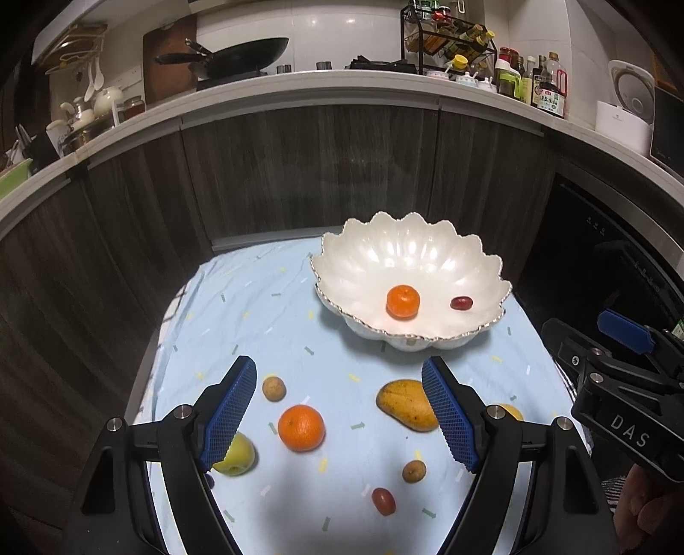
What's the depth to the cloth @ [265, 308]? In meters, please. Somewhere near 0.381m.
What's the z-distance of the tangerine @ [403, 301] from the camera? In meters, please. Approximately 0.334m.
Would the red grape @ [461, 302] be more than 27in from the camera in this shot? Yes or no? no
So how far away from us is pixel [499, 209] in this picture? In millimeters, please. It's about 641mm away.
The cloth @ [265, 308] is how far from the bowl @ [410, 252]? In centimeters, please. 26.2cm or so.
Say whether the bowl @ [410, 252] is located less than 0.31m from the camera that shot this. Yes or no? no
